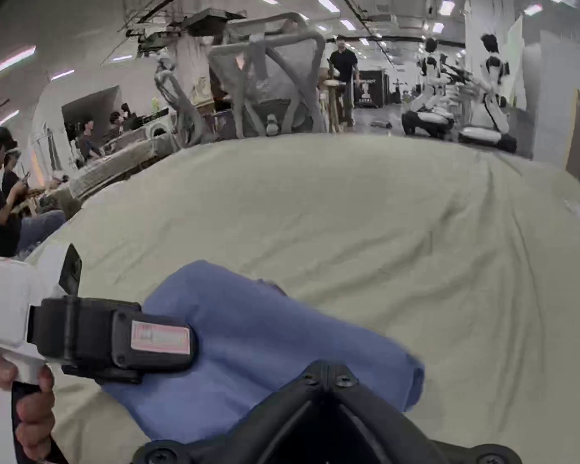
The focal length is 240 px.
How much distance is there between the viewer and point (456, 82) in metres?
2.174

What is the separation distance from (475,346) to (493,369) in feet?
0.091

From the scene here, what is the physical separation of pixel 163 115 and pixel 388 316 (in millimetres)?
3013

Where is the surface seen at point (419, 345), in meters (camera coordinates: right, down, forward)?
(0.109, 0.097, 0.167)

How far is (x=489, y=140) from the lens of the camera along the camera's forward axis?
1.844 m

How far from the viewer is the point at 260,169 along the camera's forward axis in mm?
632

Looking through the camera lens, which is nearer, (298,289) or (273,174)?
(298,289)

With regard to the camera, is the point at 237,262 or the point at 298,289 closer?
the point at 298,289

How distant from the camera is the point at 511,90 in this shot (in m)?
1.746

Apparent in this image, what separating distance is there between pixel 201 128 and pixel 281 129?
2.406 ft

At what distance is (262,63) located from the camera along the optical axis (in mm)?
837

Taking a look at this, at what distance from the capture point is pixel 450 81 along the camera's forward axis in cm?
231.6

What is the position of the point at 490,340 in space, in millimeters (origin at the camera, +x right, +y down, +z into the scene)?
(180, 97, 148)

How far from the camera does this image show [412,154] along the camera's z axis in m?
0.621

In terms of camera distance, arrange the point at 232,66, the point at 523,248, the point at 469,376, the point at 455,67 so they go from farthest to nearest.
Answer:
the point at 455,67, the point at 232,66, the point at 523,248, the point at 469,376

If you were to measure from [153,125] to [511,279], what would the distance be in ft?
10.761

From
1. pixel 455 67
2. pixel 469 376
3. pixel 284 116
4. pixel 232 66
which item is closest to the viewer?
pixel 469 376

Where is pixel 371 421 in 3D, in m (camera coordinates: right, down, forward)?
(0.022, 0.056, 0.052)

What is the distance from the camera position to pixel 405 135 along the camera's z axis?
3081 millimetres

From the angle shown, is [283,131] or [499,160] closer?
[499,160]

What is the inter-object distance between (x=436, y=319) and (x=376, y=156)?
0.541 m

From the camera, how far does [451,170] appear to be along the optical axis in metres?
0.491

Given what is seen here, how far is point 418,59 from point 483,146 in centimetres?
171.9
